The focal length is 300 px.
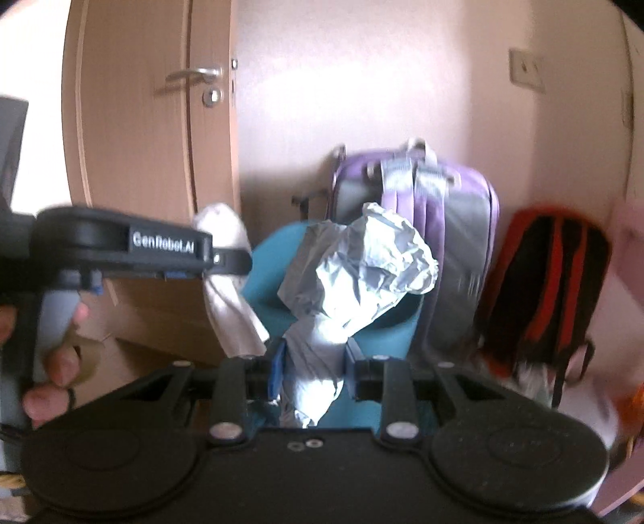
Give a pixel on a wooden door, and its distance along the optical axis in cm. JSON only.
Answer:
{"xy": [153, 133], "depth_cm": 70.5}

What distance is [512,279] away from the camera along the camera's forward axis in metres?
0.510

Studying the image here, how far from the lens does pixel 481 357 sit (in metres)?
0.558

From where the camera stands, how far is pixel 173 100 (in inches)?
25.50

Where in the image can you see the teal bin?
[274, 278]

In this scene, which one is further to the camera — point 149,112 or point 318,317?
point 149,112

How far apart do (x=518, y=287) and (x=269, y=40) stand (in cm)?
82.7

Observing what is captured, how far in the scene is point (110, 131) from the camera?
28.62 inches

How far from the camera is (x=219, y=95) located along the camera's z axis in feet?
2.027

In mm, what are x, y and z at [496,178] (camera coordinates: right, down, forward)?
(389, -203, 528)

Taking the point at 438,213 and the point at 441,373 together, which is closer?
the point at 441,373

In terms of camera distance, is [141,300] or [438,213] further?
[141,300]

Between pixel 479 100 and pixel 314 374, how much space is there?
0.637 m

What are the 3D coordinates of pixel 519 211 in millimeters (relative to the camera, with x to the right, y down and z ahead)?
(429, -131, 507)

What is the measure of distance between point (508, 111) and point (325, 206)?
0.491m

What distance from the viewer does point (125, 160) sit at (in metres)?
0.764

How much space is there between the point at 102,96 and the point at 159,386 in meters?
1.060

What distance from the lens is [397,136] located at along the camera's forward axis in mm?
595

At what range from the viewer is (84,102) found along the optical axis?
2.257 feet
